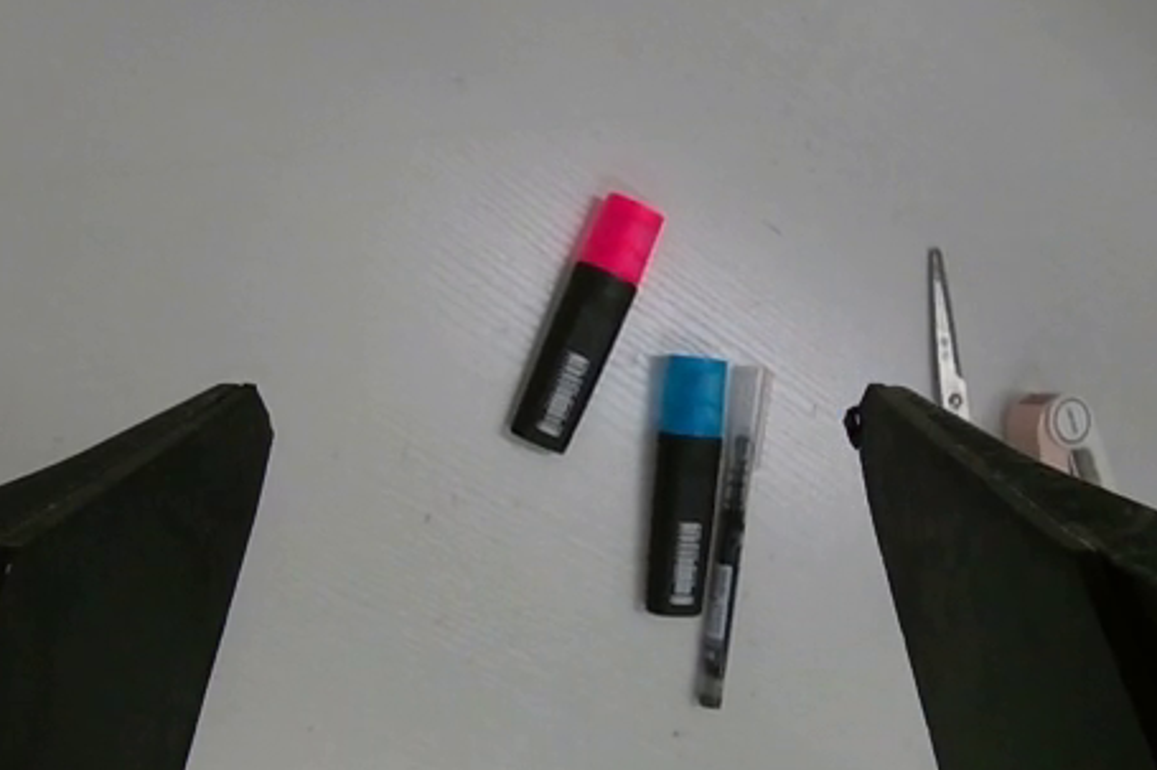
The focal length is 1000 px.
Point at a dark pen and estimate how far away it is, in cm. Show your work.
Location: (748, 382)
Edges: (709, 707), (751, 367)
Span in pixels = √((751 - 709)² + (707 - 367)²) = 343 px
Physical span ≈ 14.0 cm
Distance = focal length · physical span / span in pixels = 1000 · 14.0 / 343 = 40.8 cm
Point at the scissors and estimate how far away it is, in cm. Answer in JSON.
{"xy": [944, 346], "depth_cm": 46.2}
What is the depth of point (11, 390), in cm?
33.2
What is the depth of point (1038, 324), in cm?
48.4
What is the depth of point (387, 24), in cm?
38.7
